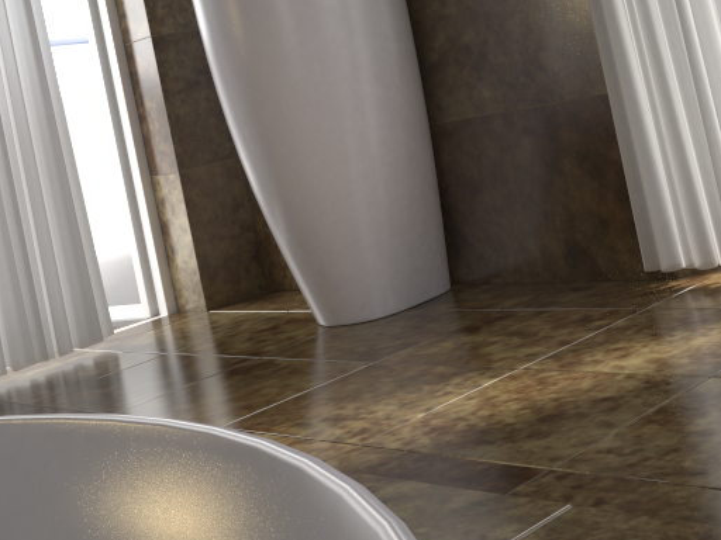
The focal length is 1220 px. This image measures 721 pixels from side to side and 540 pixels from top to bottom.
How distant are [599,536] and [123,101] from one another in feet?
8.11

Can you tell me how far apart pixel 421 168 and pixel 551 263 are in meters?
0.32

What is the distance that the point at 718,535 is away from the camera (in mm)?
886

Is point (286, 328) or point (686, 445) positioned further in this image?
point (286, 328)

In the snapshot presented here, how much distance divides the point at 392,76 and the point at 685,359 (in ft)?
3.03

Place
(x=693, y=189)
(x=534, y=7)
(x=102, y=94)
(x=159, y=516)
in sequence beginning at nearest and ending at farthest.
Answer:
(x=159, y=516), (x=693, y=189), (x=534, y=7), (x=102, y=94)

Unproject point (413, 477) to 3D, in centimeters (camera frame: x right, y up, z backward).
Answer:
(6, -24, -155)

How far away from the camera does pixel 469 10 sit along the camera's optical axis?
8.28ft

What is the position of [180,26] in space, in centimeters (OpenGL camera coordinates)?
(-47, 63, -313)

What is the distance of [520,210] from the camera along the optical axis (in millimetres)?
2576

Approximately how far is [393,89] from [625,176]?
19.6 inches

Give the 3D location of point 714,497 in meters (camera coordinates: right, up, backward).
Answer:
(0.35, -0.21, -1.30)

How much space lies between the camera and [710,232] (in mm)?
2212

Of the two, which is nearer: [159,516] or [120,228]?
[159,516]

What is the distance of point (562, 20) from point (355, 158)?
0.49 metres

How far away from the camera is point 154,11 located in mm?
3077

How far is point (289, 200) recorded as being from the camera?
2.50 m

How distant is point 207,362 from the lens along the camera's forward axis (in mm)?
2520

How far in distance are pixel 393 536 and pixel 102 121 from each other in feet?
8.75

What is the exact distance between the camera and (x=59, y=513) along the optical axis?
1.21 m

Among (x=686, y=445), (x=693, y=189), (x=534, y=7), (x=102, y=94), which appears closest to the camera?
(x=686, y=445)

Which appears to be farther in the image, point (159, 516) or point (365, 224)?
point (365, 224)

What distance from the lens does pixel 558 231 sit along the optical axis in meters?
2.52
